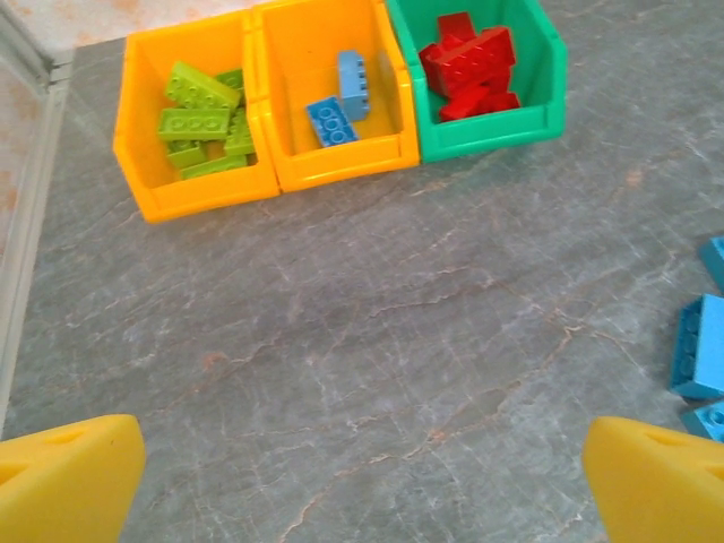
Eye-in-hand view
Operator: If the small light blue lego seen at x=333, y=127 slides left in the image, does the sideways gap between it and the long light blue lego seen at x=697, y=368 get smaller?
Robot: no
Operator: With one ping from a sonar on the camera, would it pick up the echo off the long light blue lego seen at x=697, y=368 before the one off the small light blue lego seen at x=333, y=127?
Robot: yes
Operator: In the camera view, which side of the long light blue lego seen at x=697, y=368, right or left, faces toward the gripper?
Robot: left
